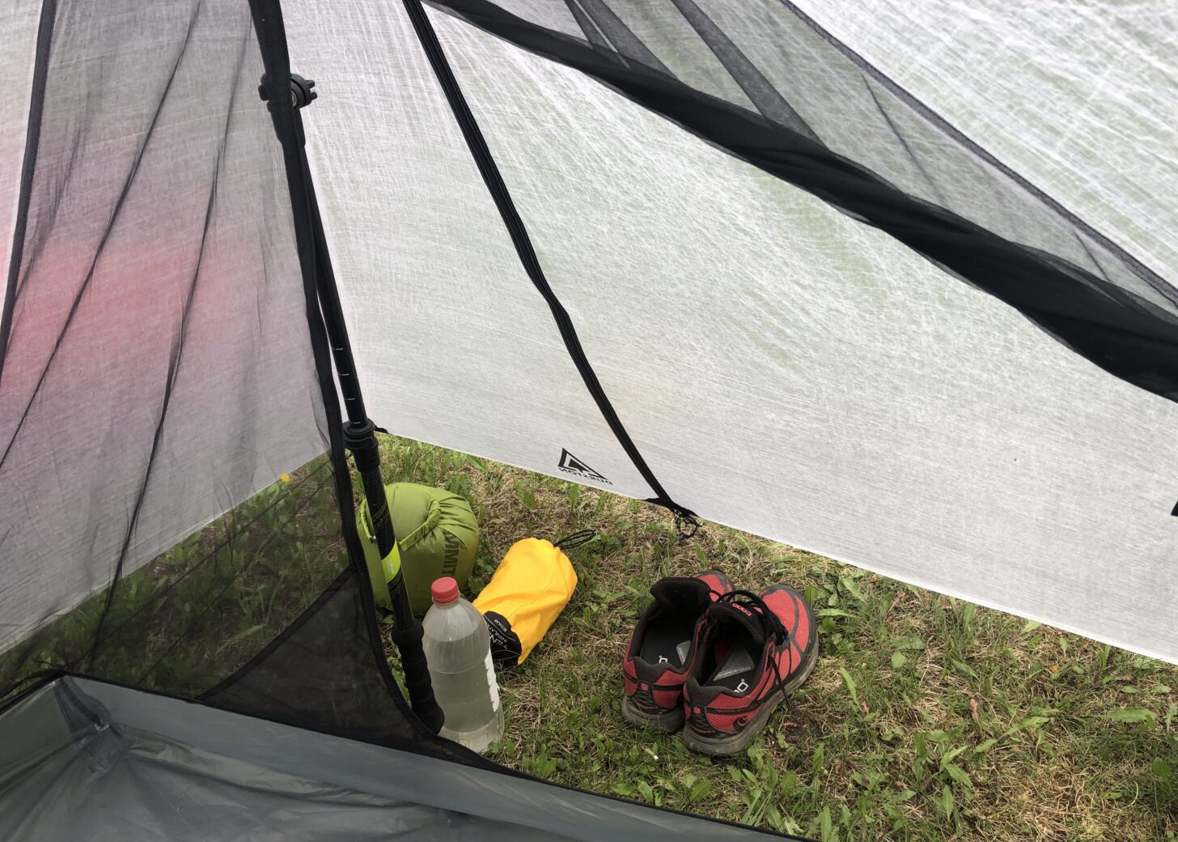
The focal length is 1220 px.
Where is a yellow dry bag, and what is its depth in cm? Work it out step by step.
Pixel: (526, 598)
Endpoints: (495, 664), (550, 542)
Size in the image = √((550 - 495)² + (664 - 542)²) = 134 px
True size ≈ 18.5 cm
Distance = focal length × true size / size in the image = 1220 × 18.5 / 134 = 168.4 cm
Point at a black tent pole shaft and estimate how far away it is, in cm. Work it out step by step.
Pixel: (370, 469)
Endpoints: (294, 116), (431, 729)
Size in the image = √((431 - 294)² + (729 - 116)²) = 628 px
True size ≈ 68.6 cm
Distance = focal length × true size / size in the image = 1220 × 68.6 / 628 = 133.3 cm
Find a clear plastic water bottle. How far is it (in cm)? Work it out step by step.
Pixel: (462, 669)
Endpoints: (442, 579), (480, 751)
Size in the image = √((480 - 442)² + (751 - 579)²) = 176 px
True size ≈ 21.9 cm
Distance = focal length × true size / size in the image = 1220 × 21.9 / 176 = 151.8 cm
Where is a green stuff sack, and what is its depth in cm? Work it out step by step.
Pixel: (421, 540)
Endpoints: (387, 607), (447, 491)
Size in the image = √((447 - 387)² + (607 - 491)²) = 131 px
True size ≈ 18.3 cm
Distance = focal length × true size / size in the image = 1220 × 18.3 / 131 = 170.4 cm
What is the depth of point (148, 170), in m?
1.06
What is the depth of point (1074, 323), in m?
1.05
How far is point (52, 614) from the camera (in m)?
1.22
